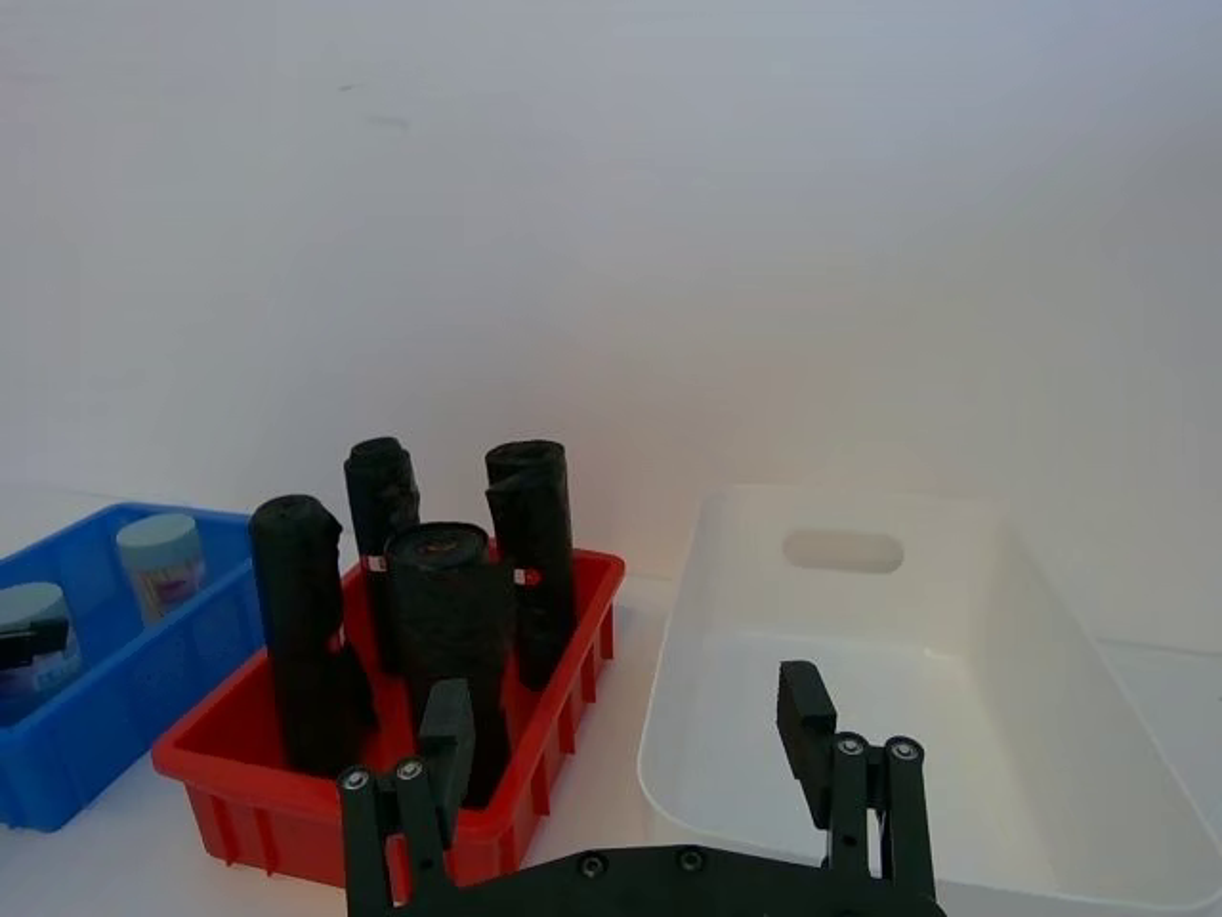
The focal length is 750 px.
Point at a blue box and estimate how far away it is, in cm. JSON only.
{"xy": [142, 677], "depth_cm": 43.1}
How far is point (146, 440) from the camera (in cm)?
72.7
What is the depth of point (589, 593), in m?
0.510
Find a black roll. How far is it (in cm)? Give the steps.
Pixel: (325, 698)
Edges: (266, 643), (343, 630)
Span in the image = √((343 - 266)² + (643 - 630)²) = 78 px
Actual span ≈ 3.8 cm
Depth = focal length × actual span / span in the image = 750 × 3.8 / 78 = 36.5 cm
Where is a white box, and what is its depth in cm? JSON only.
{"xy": [936, 631], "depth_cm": 50.3}
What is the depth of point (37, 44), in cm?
59.7
